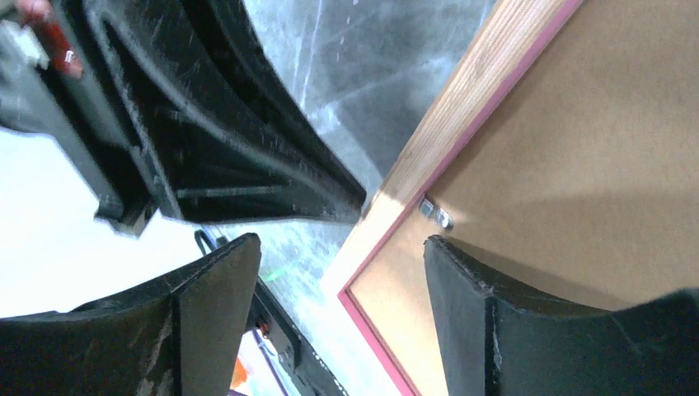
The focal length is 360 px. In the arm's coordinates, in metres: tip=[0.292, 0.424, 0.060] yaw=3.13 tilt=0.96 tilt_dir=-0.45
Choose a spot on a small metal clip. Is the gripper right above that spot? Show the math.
Small metal clip: at (436, 213)
Going straight down, the gripper lands at: (387, 220)
Offset right in the picture ≈ 0.019 m
Offset up in the picture ≈ 0.009 m
Picture right, in the arm's axes = (cos(yaw), sin(yaw)) = (cos(3.13), sin(3.13)) = (-1.000, 0.012)
Picture up, in the arm's axes = (-sin(yaw), cos(yaw)) = (-0.012, -1.000)
Move = offset right × picture right + offset up × picture up = 0.019 × (-1.000, 0.012) + 0.009 × (-0.012, -1.000) = (-0.019, -0.009) m
Goal = tip + move = (0.292, 0.424) + (-0.019, -0.009) = (0.273, 0.415) m
Distance to move = √((-0.019)² + (-0.009)²) = 0.021 m
Lined up (within 0.02 m)? 0.021 ≥ 0.02, so no
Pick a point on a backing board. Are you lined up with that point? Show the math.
Backing board: at (593, 148)
Going straight down, the gripper lands at: (387, 220)
Offset right in the picture ≈ 0.066 m
Offset up in the picture ≈ 0.053 m
Picture right, in the arm's axes = (cos(yaw), sin(yaw)) = (cos(3.13), sin(3.13)) = (-1.000, 0.012)
Picture up, in the arm's axes = (-sin(yaw), cos(yaw)) = (-0.012, -1.000)
Move = offset right × picture right + offset up × picture up = 0.066 × (-1.000, 0.012) + 0.053 × (-0.012, -1.000) = (-0.067, -0.052) m
Goal = tip + move = (0.292, 0.424) + (-0.067, -0.052) = (0.225, 0.372) m
Distance to move = √((-0.067)² + (-0.052)²) = 0.085 m
Lined up (within 0.02 m)? 0.085 ≥ 0.02, so no
